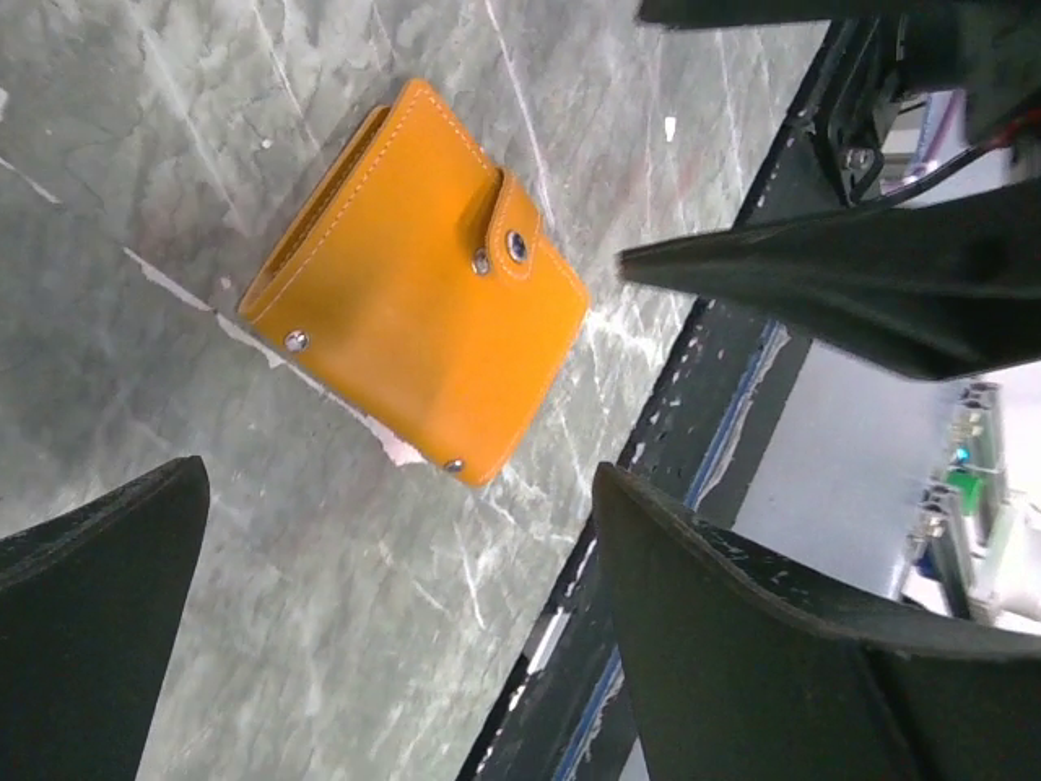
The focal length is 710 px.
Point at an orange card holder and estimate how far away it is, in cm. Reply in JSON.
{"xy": [417, 293], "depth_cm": 19.7}
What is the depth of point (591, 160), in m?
0.26
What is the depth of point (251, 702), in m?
0.21
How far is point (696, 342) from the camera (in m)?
0.34
